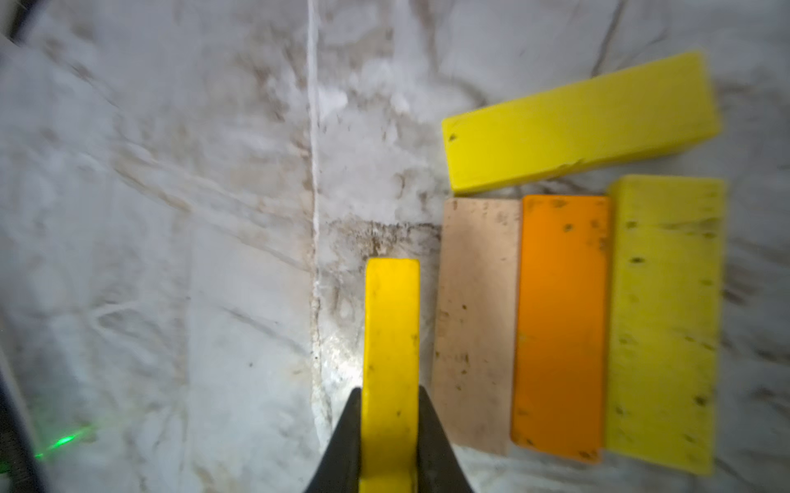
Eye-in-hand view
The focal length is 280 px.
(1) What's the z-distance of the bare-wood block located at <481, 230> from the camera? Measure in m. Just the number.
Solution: 0.112
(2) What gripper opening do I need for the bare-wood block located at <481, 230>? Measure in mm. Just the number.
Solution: 30
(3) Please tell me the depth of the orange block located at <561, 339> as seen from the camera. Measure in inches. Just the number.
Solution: 4.0
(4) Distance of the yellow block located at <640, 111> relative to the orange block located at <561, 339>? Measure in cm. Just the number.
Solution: 8.3
